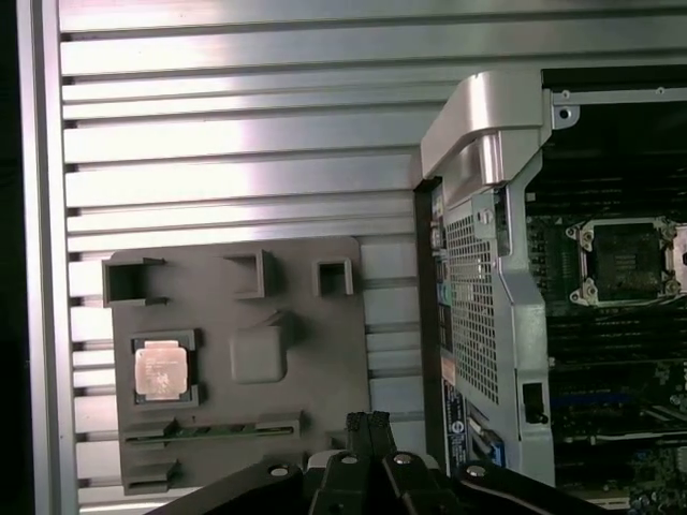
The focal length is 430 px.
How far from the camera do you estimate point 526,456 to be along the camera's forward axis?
0.208 metres

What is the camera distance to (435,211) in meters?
0.353

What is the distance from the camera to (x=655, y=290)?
361 millimetres

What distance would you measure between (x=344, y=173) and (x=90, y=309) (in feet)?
0.839

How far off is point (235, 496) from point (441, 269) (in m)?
0.273

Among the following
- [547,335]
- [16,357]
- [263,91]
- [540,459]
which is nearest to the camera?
[540,459]

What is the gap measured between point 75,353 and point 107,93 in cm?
23.4

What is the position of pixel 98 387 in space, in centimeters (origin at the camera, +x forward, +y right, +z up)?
(37.2, -21.6, -11.0)

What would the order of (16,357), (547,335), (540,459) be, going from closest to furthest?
(540,459), (547,335), (16,357)

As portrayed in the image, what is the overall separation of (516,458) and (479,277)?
0.100m

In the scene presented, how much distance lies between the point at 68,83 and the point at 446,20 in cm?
34.9

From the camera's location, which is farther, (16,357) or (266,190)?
(16,357)

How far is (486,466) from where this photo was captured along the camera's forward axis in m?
0.114

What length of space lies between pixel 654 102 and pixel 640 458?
0.303 m

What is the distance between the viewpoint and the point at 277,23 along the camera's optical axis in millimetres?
383

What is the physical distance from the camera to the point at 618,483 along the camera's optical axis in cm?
35.8

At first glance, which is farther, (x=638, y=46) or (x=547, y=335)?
(x=638, y=46)

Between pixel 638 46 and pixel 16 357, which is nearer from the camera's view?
pixel 638 46

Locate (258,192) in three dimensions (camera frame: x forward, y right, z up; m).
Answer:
(0.380, -0.075, 0.063)

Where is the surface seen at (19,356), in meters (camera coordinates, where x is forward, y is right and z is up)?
(1.258, -0.965, -0.280)

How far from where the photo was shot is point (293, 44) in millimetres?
383

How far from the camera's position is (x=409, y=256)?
0.380 meters

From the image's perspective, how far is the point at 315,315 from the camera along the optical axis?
372mm
